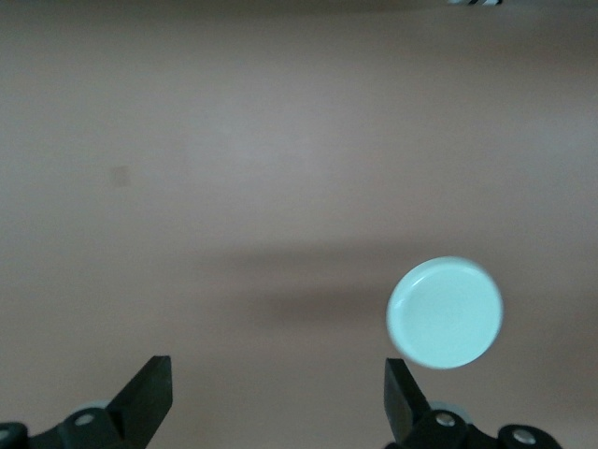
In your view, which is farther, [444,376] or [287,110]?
[444,376]

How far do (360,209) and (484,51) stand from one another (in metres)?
0.30

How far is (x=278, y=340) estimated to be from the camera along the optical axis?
56.9 centimetres

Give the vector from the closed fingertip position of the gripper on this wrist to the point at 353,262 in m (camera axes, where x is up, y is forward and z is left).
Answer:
(0.010, 0.398, -0.091)

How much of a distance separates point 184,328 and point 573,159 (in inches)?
26.02

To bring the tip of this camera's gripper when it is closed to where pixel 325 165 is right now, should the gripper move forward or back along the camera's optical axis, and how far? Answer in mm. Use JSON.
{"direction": "forward", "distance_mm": 379}

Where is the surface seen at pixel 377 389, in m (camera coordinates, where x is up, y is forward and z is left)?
(-0.263, 0.588, -0.123)

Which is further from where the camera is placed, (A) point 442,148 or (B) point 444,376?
(B) point 444,376

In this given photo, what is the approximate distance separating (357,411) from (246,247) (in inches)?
12.78

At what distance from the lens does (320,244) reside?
556 millimetres

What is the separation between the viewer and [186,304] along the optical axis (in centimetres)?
55.4

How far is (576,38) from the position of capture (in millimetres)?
540

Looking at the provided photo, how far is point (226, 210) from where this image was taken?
0.54m

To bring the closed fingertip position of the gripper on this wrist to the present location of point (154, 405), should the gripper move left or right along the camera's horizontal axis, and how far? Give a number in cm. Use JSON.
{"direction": "left", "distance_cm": 4.5}

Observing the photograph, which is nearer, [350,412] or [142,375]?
[142,375]

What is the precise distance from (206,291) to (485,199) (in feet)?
1.50

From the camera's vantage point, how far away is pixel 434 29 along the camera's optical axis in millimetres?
528

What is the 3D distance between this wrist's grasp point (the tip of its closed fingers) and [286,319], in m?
0.41

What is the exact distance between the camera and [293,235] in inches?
21.74

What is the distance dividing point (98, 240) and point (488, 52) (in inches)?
25.41

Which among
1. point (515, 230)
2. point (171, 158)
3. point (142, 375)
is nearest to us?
point (142, 375)

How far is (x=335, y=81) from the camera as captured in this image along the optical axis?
53.0cm

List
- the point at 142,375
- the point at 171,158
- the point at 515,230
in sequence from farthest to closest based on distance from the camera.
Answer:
the point at 515,230
the point at 171,158
the point at 142,375

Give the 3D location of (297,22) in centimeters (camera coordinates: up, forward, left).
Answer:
(29.6, 51.8, 0.6)

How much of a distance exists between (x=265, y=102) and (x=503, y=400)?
618 mm

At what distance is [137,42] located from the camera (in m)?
0.51

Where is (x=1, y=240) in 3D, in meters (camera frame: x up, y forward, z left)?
(-0.018, 0.529, 0.443)
